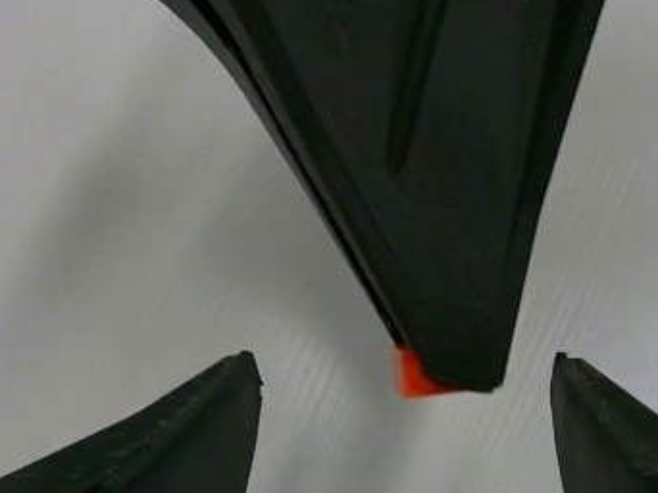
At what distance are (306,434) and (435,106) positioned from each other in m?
0.230

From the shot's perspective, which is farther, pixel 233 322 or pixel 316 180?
pixel 233 322

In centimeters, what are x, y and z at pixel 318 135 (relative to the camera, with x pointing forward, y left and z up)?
(11.4, 0.1, 1.6)

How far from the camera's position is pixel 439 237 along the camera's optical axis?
4.44 inches

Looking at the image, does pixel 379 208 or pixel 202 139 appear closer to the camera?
pixel 379 208

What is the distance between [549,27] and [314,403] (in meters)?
0.233

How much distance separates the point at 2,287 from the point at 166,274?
0.067m

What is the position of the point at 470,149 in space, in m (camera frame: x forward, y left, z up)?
(0.113, -0.021, 0.015)

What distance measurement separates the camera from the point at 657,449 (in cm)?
8.9

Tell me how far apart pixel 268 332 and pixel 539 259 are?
0.125 meters

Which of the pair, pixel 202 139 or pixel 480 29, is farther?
pixel 202 139

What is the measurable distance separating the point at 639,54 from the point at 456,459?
0.213 metres

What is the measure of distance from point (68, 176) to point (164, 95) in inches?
2.17

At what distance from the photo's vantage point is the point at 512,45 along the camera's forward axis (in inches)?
4.52

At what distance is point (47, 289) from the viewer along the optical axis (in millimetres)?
337

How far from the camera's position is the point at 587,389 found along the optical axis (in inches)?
4.59

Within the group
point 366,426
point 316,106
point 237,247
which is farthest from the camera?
point 237,247

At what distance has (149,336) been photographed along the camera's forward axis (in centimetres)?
33.1

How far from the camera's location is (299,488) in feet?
1.030

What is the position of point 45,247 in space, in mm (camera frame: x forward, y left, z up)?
(342, 120, -1)

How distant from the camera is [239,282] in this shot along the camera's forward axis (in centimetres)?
33.5

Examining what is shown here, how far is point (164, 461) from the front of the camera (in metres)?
0.102

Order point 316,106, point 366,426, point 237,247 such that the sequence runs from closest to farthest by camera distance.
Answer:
point 316,106, point 366,426, point 237,247
